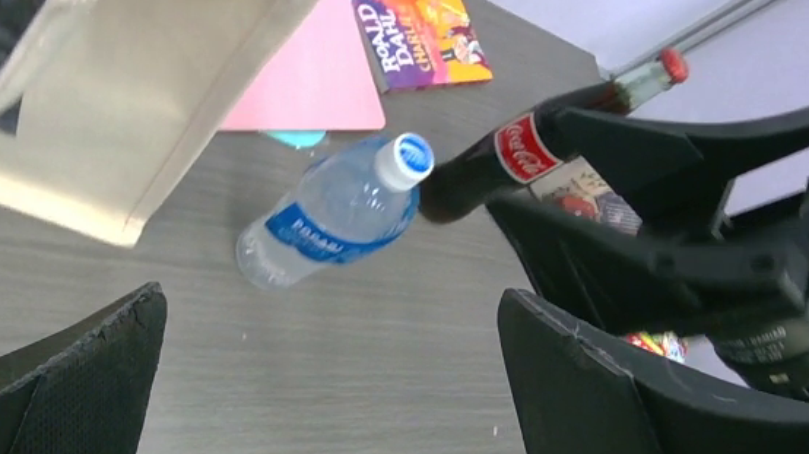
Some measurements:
Question: If the cola bottle at (526, 148) were shoved to the right across the picture, would it head toward the middle or the edge?
Answer: The edge.

Question: With a horizontal ruler's zero at the left edge of the photo, which has the larger reading, the red cap at (675, 66) or the cola bottle at (526, 148)?
Answer: The red cap.

Question: If a horizontal line swept up the image from its bottom edge, which would it touch first, the red cap at (675, 66) or the blue-capped bottle at (351, 206)?
Answer: The blue-capped bottle.

Question: After turning this image a quarter turn counterclockwise, is the blue-capped bottle at (351, 206) above or below the red cap at (675, 66)?
Answer: Below.

